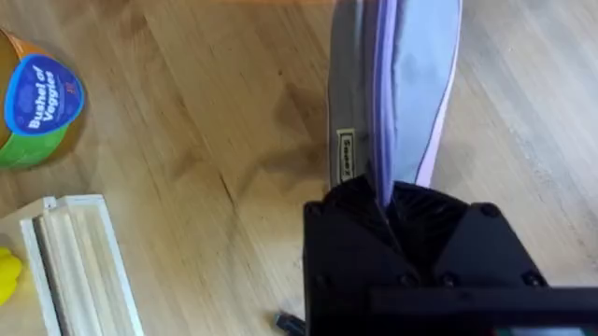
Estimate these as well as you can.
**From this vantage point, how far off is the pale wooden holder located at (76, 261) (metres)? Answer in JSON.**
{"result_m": 0.316}

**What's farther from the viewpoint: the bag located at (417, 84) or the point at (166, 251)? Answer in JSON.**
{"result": "point at (166, 251)"}

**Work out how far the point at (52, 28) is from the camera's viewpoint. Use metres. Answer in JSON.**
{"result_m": 0.371}

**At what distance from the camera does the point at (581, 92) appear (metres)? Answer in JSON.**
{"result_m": 0.255}

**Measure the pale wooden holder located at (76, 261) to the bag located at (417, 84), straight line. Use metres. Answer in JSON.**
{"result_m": 0.328}

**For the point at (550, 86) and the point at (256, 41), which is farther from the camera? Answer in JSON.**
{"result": "point at (256, 41)"}

